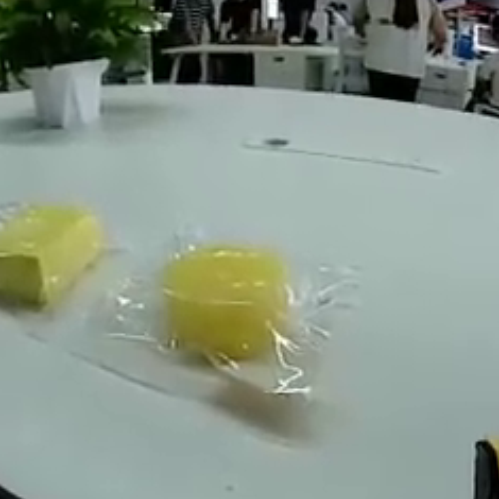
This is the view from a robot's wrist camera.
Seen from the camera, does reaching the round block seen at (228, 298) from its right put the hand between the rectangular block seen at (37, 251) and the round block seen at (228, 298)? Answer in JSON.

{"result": "no"}

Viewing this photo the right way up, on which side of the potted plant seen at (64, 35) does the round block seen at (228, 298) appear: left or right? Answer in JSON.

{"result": "right"}

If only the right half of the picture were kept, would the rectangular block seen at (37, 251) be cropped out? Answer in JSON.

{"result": "yes"}

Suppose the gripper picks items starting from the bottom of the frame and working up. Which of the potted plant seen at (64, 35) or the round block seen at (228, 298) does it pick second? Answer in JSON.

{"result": "the potted plant"}

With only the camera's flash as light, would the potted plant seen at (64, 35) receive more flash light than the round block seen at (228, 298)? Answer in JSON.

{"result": "no"}

